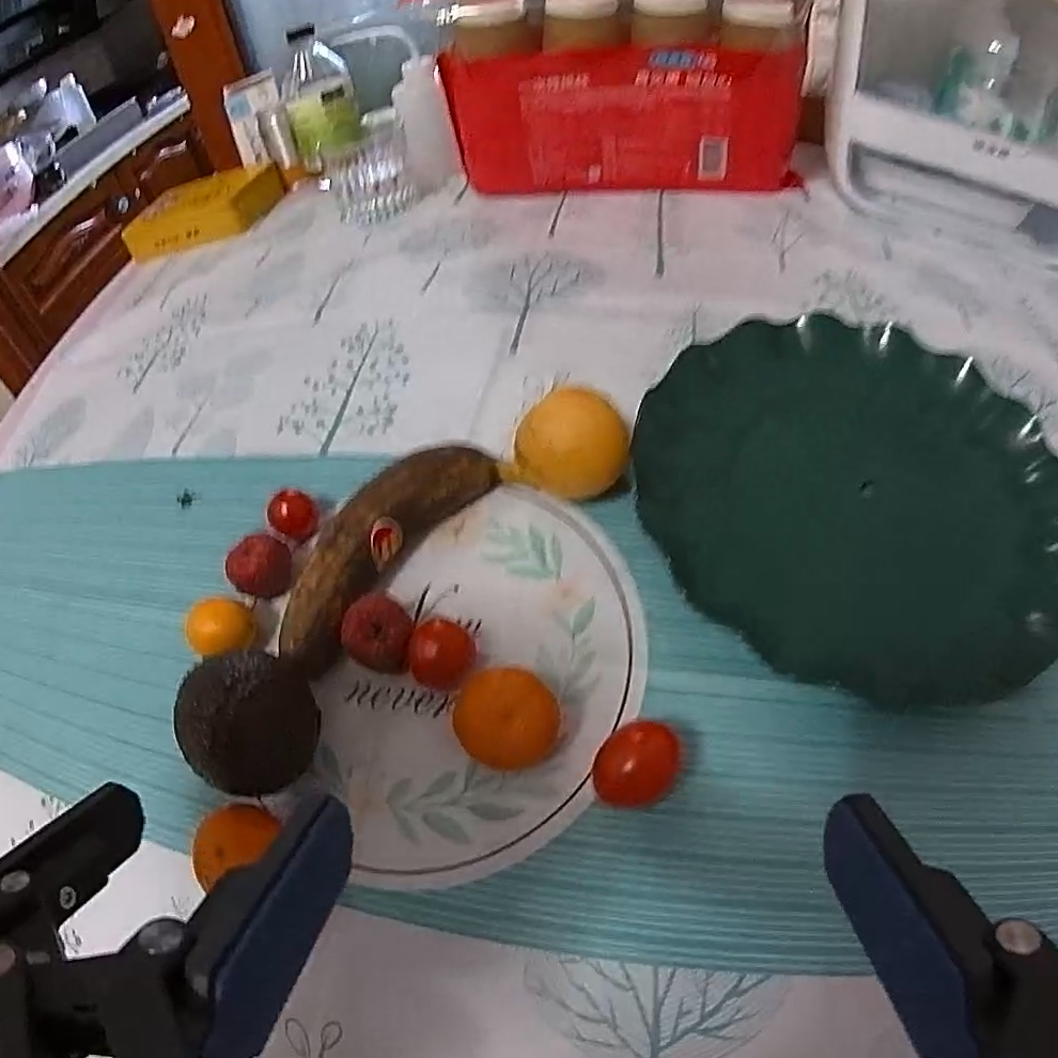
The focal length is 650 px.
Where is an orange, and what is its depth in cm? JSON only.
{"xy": [507, 718], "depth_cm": 23.4}
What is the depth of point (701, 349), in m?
0.328
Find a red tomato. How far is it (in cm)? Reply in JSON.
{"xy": [637, 763], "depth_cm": 22.7}
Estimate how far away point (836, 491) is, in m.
0.301
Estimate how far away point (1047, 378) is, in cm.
34.8
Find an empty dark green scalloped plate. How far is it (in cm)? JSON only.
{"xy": [865, 515], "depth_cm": 29.3}
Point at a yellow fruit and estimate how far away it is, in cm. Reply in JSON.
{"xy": [573, 442], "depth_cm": 28.1}
